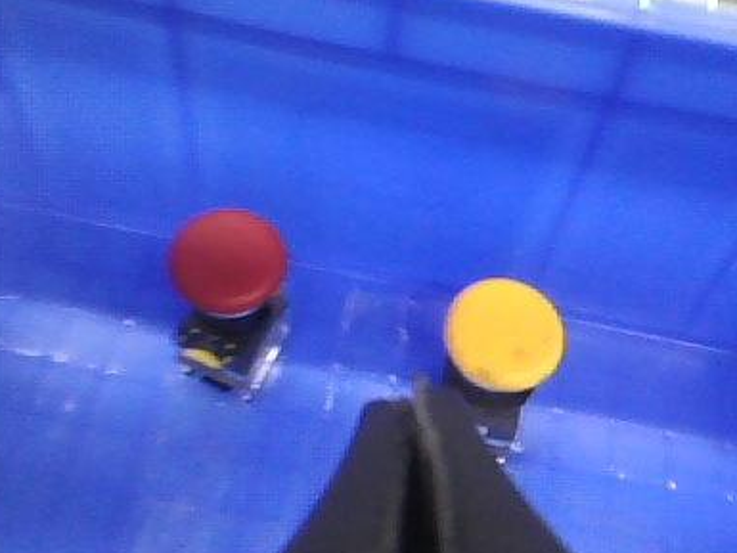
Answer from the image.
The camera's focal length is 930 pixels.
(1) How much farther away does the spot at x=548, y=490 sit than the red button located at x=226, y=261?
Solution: Taking the red button located at x=226, y=261 as the reference, the spot at x=548, y=490 is farther away by 1.8 inches.
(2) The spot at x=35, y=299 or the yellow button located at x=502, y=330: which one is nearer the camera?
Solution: Measured from the camera, the closer of the spot at x=35, y=299 and the yellow button located at x=502, y=330 is the yellow button located at x=502, y=330.
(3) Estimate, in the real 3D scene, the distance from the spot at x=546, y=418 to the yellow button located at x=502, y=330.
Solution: Straight-line distance, the spot at x=546, y=418 to the yellow button located at x=502, y=330: 3.0 inches.
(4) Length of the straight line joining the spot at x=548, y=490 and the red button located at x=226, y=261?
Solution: The actual distance between the spot at x=548, y=490 and the red button located at x=226, y=261 is close to 5.7 inches.
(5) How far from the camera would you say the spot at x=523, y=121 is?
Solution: The spot at x=523, y=121 sits 11.3 inches from the camera.
